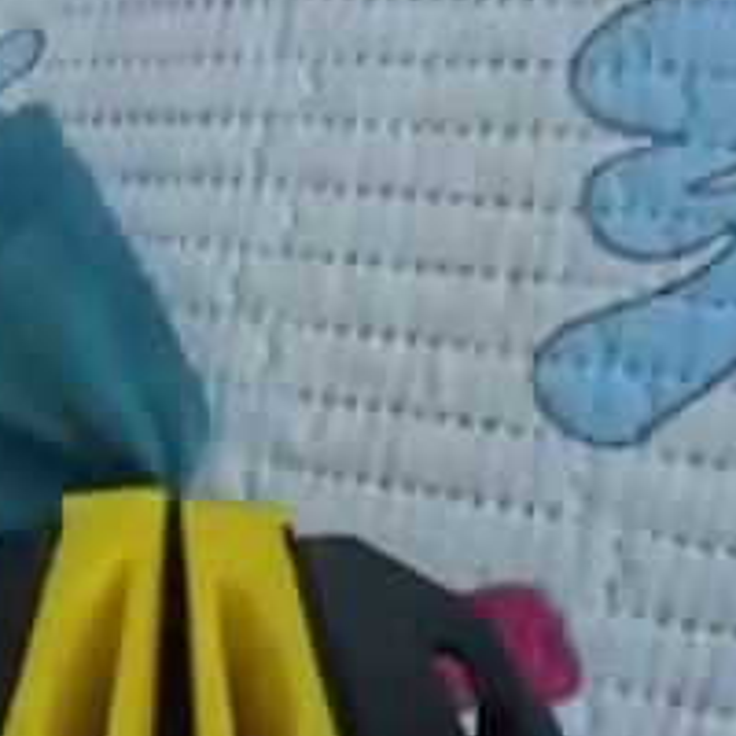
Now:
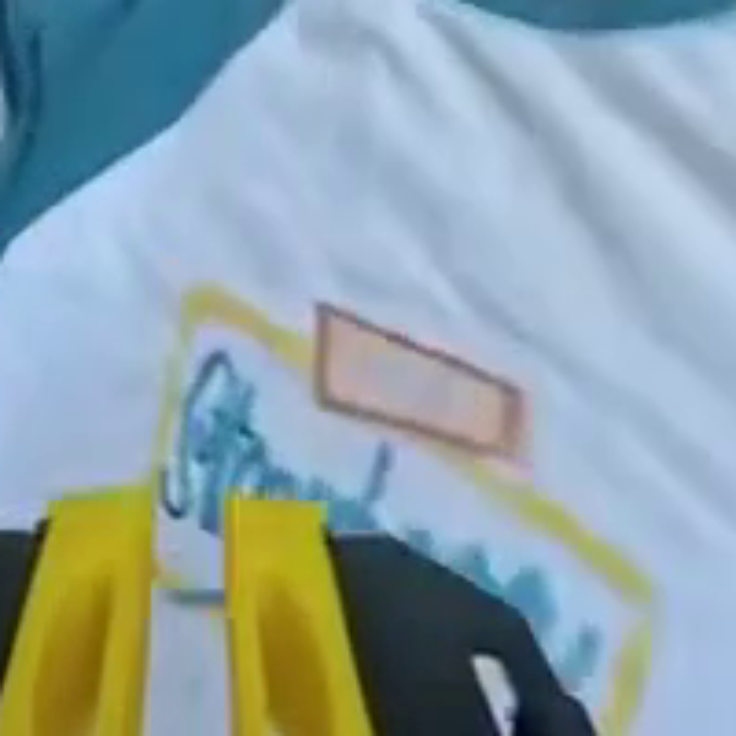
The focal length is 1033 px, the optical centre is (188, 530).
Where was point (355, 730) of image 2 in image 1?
moved
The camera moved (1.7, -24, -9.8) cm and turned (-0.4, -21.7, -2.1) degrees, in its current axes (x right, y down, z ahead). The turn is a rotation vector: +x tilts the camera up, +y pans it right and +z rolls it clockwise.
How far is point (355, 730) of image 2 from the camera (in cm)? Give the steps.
Same point in image 1: it moved, so can't triangulate
Estimated depth ≈ 8.6 cm
